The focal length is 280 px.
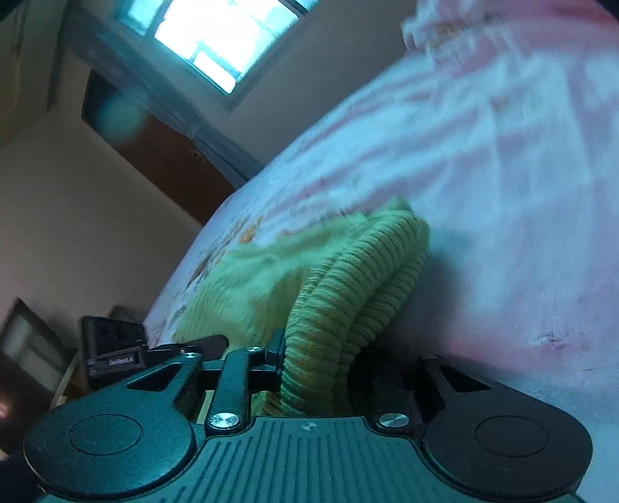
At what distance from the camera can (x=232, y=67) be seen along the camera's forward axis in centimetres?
153.7

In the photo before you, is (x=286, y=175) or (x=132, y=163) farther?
(x=132, y=163)

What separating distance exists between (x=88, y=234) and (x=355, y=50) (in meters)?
2.482

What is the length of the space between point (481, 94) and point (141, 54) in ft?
7.551

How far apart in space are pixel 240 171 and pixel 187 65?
0.886m

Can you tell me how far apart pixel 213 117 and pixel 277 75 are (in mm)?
602

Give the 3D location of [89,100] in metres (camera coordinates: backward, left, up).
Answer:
(-1.759, 2.034, 1.566)

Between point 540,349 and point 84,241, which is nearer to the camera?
point 540,349

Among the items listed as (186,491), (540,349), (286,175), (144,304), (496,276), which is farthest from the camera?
(144,304)

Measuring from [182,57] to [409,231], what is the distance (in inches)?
87.54

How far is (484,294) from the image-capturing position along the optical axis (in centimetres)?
10.6

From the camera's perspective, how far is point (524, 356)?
0.256ft

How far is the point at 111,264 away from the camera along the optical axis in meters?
2.106

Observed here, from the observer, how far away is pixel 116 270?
2.128m

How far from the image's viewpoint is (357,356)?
98 millimetres

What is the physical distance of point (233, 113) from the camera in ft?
5.515

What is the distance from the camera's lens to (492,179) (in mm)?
138

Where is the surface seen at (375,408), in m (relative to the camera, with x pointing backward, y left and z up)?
(-0.062, -0.016, -0.034)

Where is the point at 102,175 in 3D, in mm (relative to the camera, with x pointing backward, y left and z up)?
(-2148, 1965, 888)

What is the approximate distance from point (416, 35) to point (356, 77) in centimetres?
97.1

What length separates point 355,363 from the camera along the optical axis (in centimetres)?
9.6

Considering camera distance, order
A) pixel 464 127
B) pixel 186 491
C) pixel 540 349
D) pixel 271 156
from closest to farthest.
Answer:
1. pixel 186 491
2. pixel 540 349
3. pixel 464 127
4. pixel 271 156

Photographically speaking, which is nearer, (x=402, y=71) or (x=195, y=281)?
(x=402, y=71)
